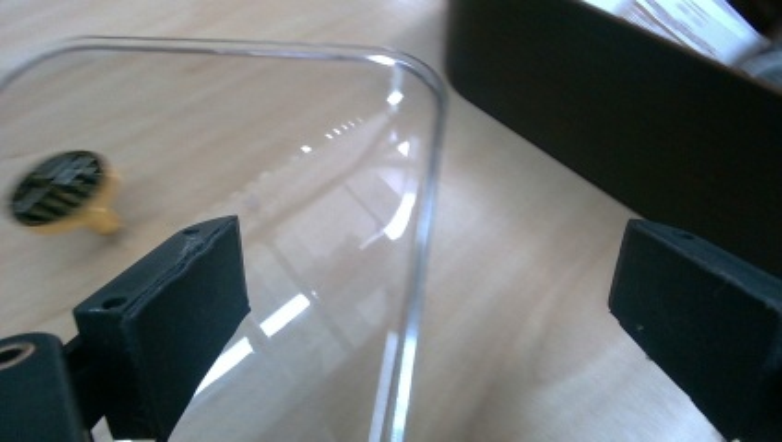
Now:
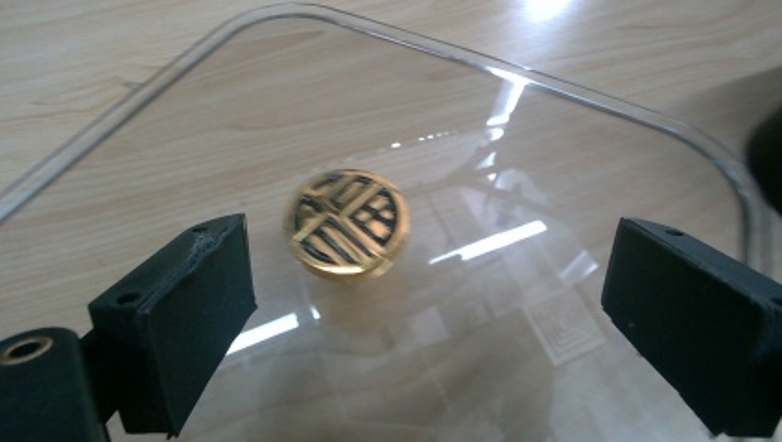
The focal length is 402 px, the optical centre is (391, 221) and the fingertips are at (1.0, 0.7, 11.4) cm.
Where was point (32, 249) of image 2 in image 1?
out of view
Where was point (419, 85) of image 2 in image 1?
[180, 79]
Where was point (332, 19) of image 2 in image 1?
[101, 45]
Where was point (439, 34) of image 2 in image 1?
[200, 33]
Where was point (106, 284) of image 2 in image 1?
out of view
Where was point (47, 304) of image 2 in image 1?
out of view
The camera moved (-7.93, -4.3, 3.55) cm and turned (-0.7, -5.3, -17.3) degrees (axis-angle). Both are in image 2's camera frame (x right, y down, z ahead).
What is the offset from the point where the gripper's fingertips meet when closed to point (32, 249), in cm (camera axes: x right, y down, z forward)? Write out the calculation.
Same point in image 1: out of view, so can't triangulate
Estimated depth ≈ 13.9 cm
Right of the camera ≈ -12.6 cm
Down from the camera ≈ 1.0 cm
Offset = (right, down, depth) − fingertips = (-12.6, 1.0, 13.9) − (1.0, 0.7, 11.4) = (-13.6, 0.3, 2.5) cm
Between the fingers? no
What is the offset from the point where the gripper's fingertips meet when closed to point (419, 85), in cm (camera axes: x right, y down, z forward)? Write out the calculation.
Same point in image 1: (180, 79)
Lens distortion: small
Corrected for the turn = (180, 79) rotated by (0.7, 5.3, 17.3) degrees = (274, 30)
Parallax in x = 274 − 419 = -145 px
Pixels from centre = 274 − 391 = -117 px
Depth = (focal length × move right − pixels from centre × move ahead) ÷ parallax = (402 × (-7.93) − (-117) × 3.55) ÷ (-145) = (-3187.86 − (-415.35)) ÷ (-145) = -2772.51 ÷ (-145) = 19.1 cm
Right of the camera = (x − centre x) × depth ÷ focal length = (419 − 391) × 19.1 ÷ 402 = 1.3 cm
Down from the camera = (y − centre y) × depth ÷ focal length = (85 − 221) × 19.1 ÷ 402 = -6.5 cm
Offset = (right, down, depth) − fingertips = (1.3, -6.5, 19.1) − (1.0, 0.7, 11.4) = (0.3, -7.2, 7.7) cm
Between the fingers? no
